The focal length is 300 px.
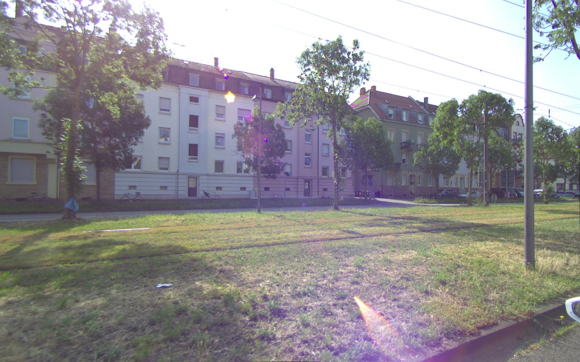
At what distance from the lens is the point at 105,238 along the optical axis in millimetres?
7174

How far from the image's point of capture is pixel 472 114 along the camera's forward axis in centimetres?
2269

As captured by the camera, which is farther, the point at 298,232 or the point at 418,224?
the point at 418,224

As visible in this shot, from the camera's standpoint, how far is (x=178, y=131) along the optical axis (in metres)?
32.5

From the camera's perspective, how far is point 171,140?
106 ft

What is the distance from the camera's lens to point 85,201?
2121cm

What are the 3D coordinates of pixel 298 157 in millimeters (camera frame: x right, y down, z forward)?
(865, -3379, 39783)

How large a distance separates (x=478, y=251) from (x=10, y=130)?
34181mm

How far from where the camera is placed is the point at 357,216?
41.3 ft

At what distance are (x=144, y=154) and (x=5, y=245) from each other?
26.7 meters

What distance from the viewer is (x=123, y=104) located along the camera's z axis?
20.5 metres

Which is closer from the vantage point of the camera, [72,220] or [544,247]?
[544,247]

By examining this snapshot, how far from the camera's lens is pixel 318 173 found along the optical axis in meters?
41.7

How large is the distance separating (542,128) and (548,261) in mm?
33272

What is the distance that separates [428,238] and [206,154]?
3021 cm

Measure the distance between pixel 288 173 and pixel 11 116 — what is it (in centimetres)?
2761

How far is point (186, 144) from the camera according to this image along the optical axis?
32.9 m

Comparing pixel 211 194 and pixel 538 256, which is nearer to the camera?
pixel 538 256

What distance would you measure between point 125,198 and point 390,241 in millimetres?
25931

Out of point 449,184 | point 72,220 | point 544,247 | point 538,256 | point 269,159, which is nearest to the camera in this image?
point 538,256

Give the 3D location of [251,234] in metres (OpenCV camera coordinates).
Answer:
(-1.06, 1.30, 7.84)

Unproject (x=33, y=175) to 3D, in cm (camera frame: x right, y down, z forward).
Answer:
(-2304, -67, 2648)

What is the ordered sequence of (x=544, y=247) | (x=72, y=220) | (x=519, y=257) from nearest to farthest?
(x=519, y=257) < (x=544, y=247) < (x=72, y=220)
